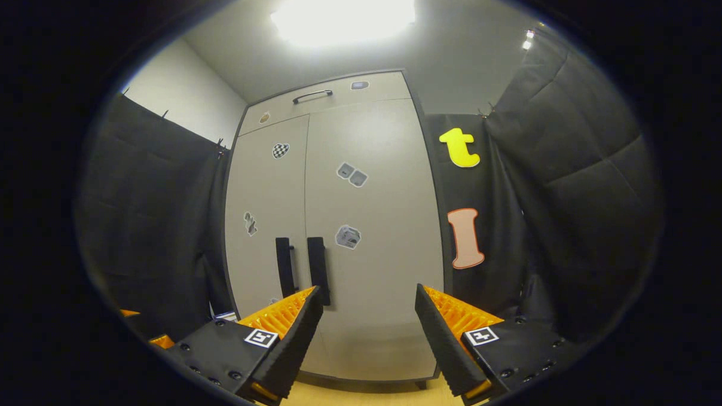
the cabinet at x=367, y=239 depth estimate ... 33.3 centimetres
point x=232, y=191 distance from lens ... 42.9 centimetres
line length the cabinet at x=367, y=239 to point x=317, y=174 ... 18.0 centimetres
